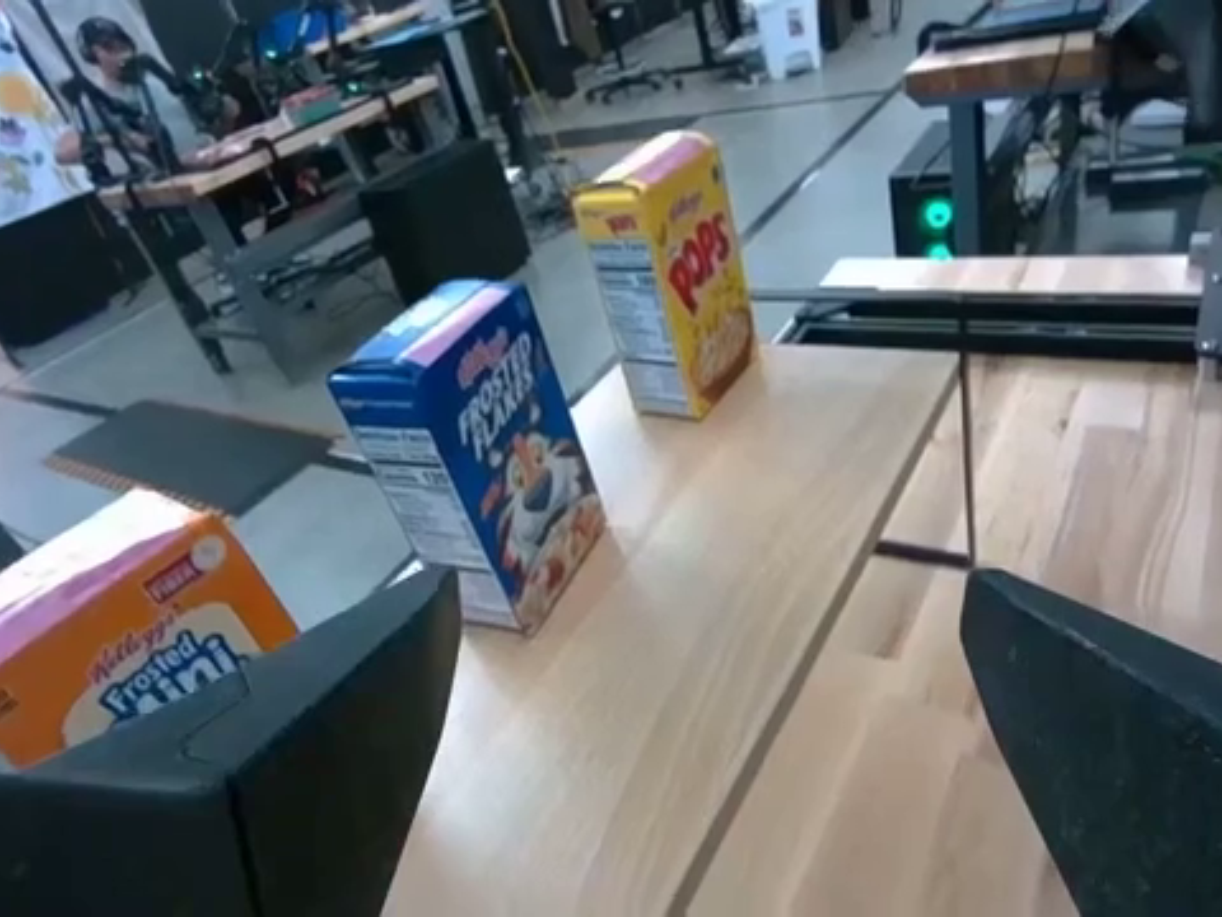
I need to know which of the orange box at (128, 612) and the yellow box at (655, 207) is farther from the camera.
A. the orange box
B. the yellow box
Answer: B
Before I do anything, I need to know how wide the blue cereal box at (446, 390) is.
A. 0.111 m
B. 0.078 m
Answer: B
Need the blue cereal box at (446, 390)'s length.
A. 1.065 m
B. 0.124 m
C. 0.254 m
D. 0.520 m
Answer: B
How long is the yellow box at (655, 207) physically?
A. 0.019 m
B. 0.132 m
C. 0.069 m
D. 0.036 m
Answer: B
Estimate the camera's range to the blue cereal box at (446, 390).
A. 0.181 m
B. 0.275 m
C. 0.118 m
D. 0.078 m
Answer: B
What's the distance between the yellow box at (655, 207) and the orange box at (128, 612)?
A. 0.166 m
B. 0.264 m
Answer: B
